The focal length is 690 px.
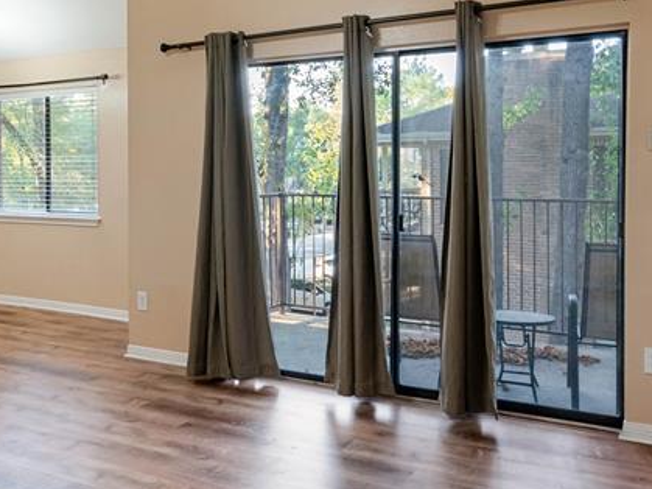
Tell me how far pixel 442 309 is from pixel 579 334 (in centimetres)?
67

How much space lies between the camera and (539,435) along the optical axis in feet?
11.8

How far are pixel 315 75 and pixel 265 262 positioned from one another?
1.19 metres

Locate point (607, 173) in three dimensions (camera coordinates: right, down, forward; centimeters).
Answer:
(135, -37, 358)

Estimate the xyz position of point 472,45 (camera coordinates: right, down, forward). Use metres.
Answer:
(0.71, -1.00, 3.48)

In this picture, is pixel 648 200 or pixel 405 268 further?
pixel 405 268

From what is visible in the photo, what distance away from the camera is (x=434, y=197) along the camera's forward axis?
12.7 feet

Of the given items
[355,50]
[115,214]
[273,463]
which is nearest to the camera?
[273,463]

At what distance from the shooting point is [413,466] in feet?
10.4

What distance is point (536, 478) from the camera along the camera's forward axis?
10.2 ft

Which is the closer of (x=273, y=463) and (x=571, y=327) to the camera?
(x=273, y=463)

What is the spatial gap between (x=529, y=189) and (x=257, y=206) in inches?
60.1

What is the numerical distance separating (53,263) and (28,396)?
2.52m

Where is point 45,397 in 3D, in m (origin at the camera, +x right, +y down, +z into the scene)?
(-1.61, 0.86, 3.87)

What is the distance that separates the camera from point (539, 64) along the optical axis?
3.61 meters

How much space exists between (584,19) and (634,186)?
32.5 inches

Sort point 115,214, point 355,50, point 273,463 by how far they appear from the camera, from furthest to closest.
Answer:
point 115,214
point 355,50
point 273,463

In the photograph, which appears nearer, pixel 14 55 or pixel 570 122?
pixel 570 122

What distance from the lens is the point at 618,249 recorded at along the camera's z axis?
3.58 meters

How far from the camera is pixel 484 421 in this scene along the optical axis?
3737 millimetres

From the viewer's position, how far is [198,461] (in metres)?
3.11

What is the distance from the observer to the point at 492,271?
3638 millimetres

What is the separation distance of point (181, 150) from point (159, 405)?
1.61 m
